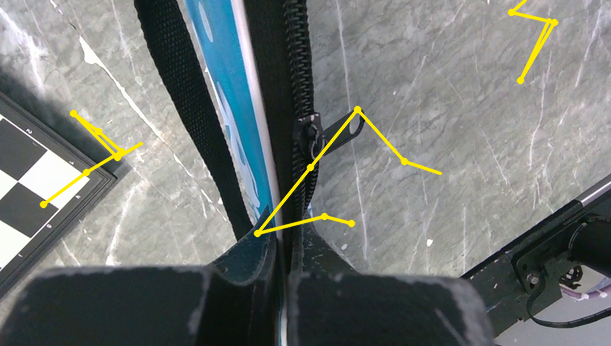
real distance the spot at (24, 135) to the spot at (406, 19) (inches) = 13
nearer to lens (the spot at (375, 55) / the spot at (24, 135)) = spot at (24, 135)
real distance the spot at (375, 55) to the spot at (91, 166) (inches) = 11
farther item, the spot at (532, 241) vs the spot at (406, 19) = spot at (532, 241)
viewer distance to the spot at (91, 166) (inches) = 10
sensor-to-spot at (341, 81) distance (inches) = 12
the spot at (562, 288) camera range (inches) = 17
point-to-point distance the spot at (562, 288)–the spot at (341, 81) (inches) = 17
